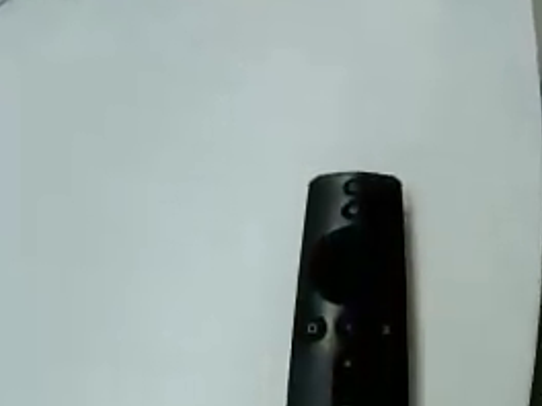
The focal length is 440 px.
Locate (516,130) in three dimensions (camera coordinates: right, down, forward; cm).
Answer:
(12.1, -4.2, 19.3)

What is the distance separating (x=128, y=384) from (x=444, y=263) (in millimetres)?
125

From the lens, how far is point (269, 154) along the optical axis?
0.200 metres

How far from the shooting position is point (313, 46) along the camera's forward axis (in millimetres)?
260

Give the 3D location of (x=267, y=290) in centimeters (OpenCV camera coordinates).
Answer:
(-0.1, 3.2, 15.6)

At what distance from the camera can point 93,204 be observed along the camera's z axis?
0.201m

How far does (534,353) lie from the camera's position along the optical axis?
0.406 ft

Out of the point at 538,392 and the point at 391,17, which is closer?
the point at 538,392

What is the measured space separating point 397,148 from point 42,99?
24.8cm

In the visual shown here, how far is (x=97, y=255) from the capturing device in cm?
18.0

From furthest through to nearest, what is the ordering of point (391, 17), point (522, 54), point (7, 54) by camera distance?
point (7, 54), point (391, 17), point (522, 54)

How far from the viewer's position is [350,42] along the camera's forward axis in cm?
25.9

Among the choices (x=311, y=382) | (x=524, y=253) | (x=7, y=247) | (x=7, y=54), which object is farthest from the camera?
(x=7, y=54)

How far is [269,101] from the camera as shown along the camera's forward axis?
0.745 feet

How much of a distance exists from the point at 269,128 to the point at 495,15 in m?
0.207

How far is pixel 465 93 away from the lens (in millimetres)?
215

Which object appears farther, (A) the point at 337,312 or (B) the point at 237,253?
(B) the point at 237,253

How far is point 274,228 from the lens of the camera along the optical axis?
0.569ft

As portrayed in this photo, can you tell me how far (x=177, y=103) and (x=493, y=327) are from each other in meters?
0.196

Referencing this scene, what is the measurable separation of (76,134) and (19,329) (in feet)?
0.399

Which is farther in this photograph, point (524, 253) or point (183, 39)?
point (183, 39)

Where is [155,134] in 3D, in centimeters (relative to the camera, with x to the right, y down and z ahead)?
(-6.2, -3.8, 22.5)

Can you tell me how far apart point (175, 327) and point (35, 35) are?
38.1 cm
